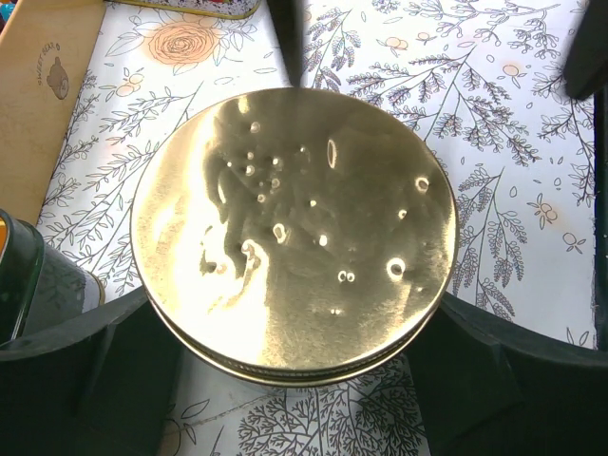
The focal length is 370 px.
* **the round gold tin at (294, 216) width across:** 77 mm
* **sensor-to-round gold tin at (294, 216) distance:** 91 mm
